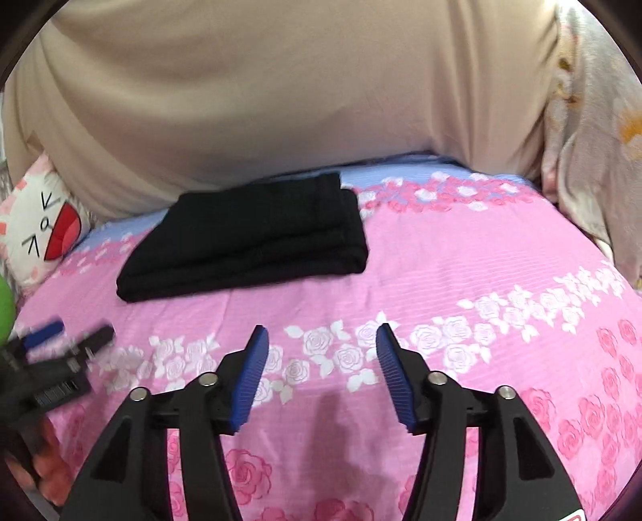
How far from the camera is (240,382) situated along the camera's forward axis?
83 millimetres

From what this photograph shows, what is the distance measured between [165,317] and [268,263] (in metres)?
0.14

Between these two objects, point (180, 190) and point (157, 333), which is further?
point (180, 190)

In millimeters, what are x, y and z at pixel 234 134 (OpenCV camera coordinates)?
(-159, -241, 377)

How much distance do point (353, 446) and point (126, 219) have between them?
2.580ft

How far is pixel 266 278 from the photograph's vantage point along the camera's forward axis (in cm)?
26.7

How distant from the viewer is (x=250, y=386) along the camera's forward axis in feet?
0.30

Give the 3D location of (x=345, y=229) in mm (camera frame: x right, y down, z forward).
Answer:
(23, -41, 257)

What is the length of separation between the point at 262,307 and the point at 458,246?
238 mm

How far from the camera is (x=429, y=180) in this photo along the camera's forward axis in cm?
42.8

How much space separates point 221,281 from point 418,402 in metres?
0.25

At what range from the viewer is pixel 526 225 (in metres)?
0.29

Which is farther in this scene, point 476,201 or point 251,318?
point 476,201

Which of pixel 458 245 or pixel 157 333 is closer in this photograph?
pixel 157 333

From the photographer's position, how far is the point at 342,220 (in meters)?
0.25

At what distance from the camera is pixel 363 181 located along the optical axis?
450mm

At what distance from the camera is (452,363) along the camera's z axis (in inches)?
6.23
